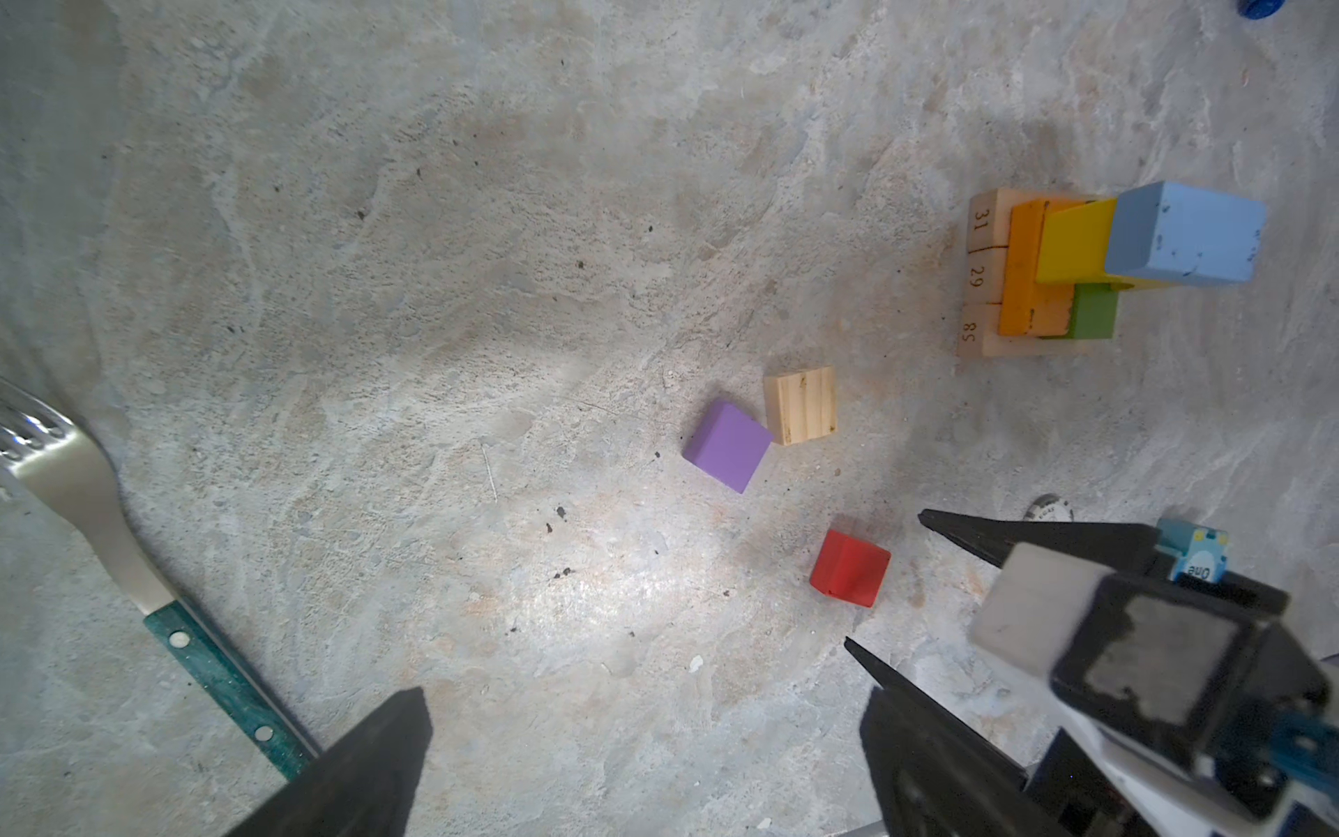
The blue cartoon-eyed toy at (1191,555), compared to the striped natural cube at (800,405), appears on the right side in the image.
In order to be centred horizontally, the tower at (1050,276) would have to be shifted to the left.
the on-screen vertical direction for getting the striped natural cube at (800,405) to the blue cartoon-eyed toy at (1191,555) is down
